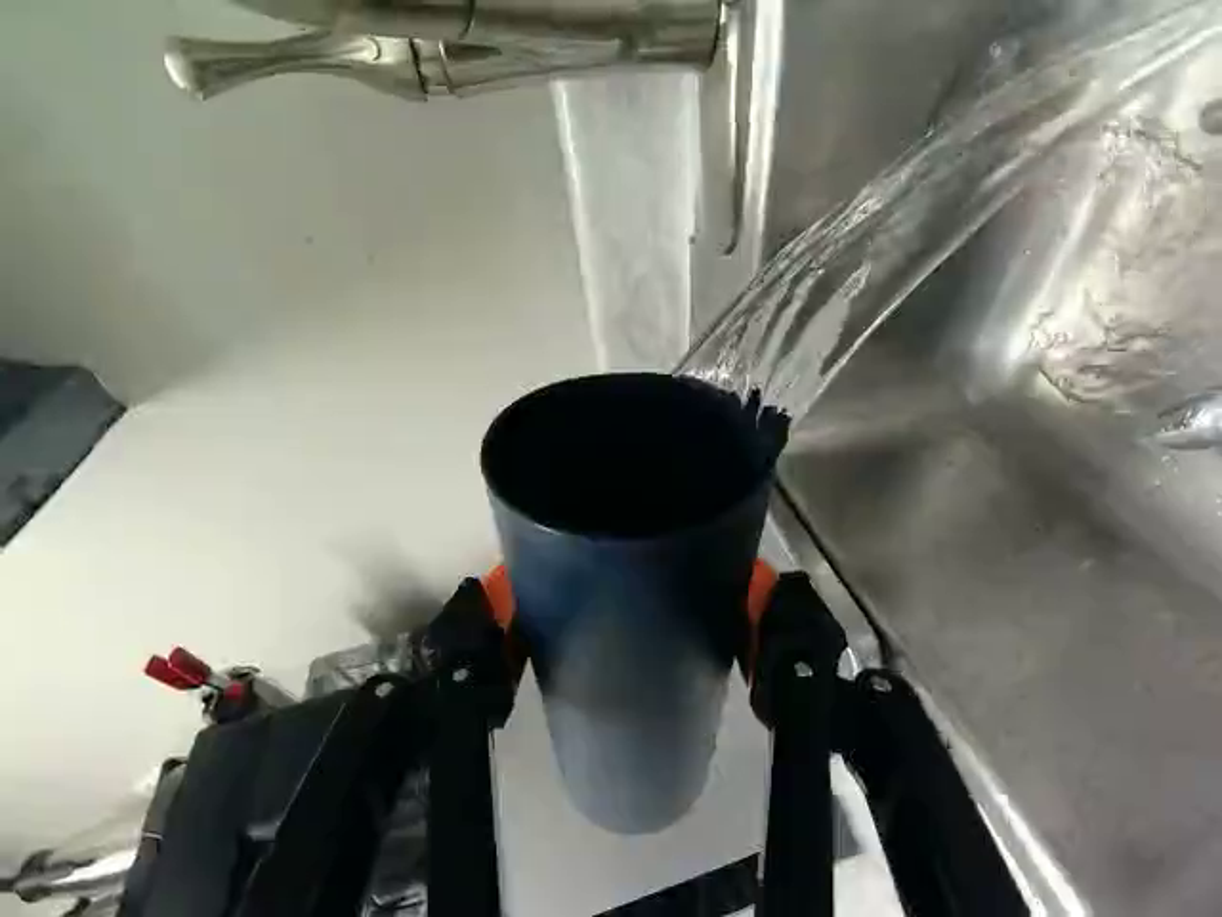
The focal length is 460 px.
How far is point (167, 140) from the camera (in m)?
0.298
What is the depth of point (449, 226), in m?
0.377
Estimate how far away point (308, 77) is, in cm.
29.7
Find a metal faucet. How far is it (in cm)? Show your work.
Position in the image: (354, 48)
Edges: (167, 50), (716, 50)
Span in the image = 716 − 167 = 549 px
Actual span ≈ 25.3 cm
Distance from the camera = focal length × actual span / span in the image = 460 × 25.3 / 549 = 21.2 cm
